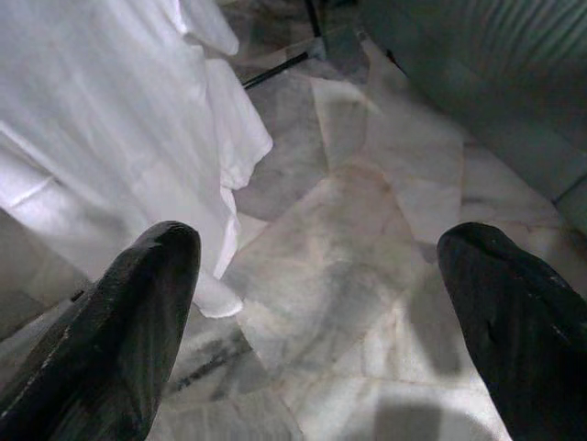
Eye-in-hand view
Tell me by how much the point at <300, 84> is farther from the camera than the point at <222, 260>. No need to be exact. 22 cm
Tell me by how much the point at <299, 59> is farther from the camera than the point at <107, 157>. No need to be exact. 58 cm
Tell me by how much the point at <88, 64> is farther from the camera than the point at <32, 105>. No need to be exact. 6 cm
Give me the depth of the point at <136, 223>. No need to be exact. 44 cm
